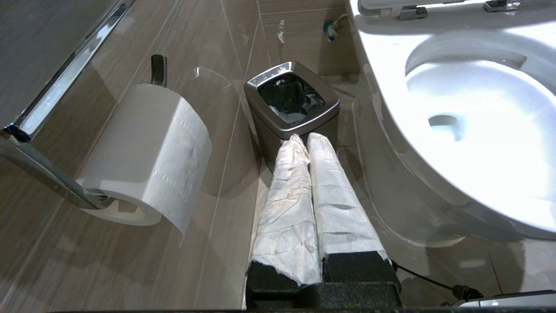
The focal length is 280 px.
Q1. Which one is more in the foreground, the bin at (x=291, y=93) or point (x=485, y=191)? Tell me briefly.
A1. Point (x=485, y=191) is nearer.

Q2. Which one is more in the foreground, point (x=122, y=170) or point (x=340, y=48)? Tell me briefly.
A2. Point (x=122, y=170) is nearer.

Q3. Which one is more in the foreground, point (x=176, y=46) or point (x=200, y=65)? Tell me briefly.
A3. Point (x=176, y=46) is nearer.

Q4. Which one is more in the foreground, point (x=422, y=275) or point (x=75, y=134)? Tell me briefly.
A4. Point (x=75, y=134) is nearer.

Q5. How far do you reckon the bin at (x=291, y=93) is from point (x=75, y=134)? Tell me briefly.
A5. Best guess: 60.5cm.

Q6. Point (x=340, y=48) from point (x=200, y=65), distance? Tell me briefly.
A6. That's roughly 77.5cm.

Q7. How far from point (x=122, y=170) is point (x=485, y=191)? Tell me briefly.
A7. Just about 42.7cm.

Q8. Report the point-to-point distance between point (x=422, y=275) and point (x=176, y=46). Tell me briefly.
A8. approx 78.8cm

